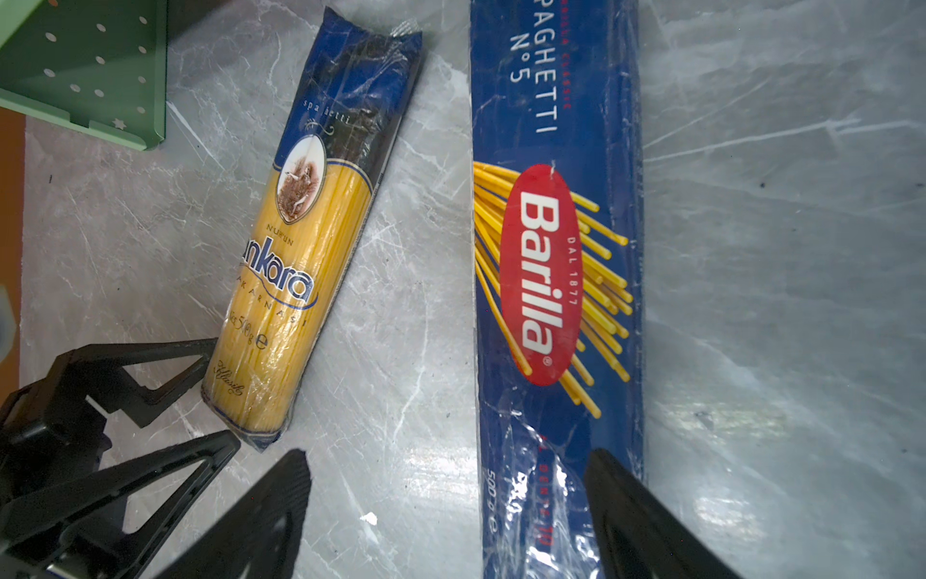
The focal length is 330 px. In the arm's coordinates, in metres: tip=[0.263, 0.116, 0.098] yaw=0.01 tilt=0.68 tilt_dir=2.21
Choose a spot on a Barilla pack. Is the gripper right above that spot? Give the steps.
Barilla pack: at (557, 184)
Going straight down, the gripper lands at: (495, 417)
Error right in the picture ≈ 0.027 m
Error up in the picture ≈ 0.089 m
Picture right, in the arm's axes = (cos(yaw), sin(yaw)) = (cos(0.01), sin(0.01)) = (1.000, 0.010)
Picture up, in the arm's axes = (-sin(yaw), cos(yaw)) = (-0.010, 1.000)
Move = error right · picture right + error up · picture up = 0.027 · (1.000, 0.010) + 0.089 · (-0.010, 1.000) = (0.026, 0.089) m
Target = tip + move = (0.263, 0.116) + (0.026, 0.089) = (0.289, 0.205) m
Length of the move = √(0.026² + 0.089²) = 0.093 m
Lined up (within 0.02 m)? 0.093 ≥ 0.02, so no
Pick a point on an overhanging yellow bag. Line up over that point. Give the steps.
Overhanging yellow bag: at (361, 67)
Going straight down, the gripper lands at: (495, 417)
Error right in the picture ≈ -0.087 m
Error up in the picture ≈ 0.179 m
Picture right, in the arm's axes = (cos(yaw), sin(yaw)) = (cos(0.01), sin(0.01)) = (1.000, 0.010)
Picture up, in the arm's axes = (-sin(yaw), cos(yaw)) = (-0.010, 1.000)
Move = error right · picture right + error up · picture up = -0.087 · (1.000, 0.010) + 0.179 · (-0.010, 1.000) = (-0.089, 0.178) m
Target = tip + move = (0.263, 0.116) + (-0.089, 0.178) = (0.174, 0.294) m
Length of the move = √((-0.089)² + 0.178²) = 0.199 m
Lined up already (within 0.02 m)? 0.199 ≥ 0.02, so no
